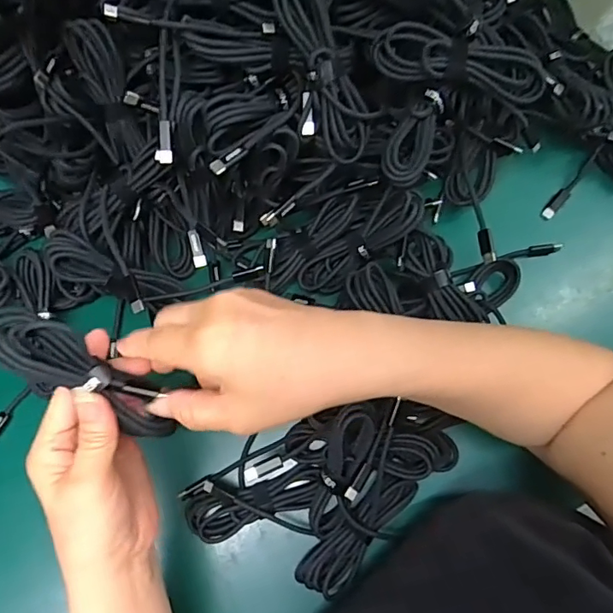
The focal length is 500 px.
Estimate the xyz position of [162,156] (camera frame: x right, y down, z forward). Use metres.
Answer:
(-0.095, -0.097, 0.336)

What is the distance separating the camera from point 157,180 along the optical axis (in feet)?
1.235

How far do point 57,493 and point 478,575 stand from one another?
0.749ft

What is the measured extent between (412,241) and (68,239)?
10.20 inches

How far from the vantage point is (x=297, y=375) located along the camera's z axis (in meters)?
0.246

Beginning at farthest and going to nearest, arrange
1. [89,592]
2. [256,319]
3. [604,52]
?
[604,52], [89,592], [256,319]

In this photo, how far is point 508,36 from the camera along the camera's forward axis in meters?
0.423

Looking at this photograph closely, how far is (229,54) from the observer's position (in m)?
0.344

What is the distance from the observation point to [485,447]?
37.0 cm

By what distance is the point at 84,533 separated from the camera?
267 mm

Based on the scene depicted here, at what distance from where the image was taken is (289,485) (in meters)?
0.378

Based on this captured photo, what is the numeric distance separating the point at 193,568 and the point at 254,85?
1.242 feet

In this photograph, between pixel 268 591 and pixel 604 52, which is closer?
pixel 268 591

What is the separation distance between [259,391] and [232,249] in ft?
0.675

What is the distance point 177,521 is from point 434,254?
302mm

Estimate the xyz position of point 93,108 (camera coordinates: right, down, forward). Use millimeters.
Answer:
(-159, -146, 385)

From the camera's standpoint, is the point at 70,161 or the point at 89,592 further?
the point at 70,161

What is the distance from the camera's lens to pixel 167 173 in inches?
14.70

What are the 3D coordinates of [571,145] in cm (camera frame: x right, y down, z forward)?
(21.6, -12.9, 42.2)

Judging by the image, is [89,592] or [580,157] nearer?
[89,592]

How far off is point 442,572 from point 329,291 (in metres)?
0.218

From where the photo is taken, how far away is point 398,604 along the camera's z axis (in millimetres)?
283

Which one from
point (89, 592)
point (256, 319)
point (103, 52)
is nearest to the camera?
point (256, 319)
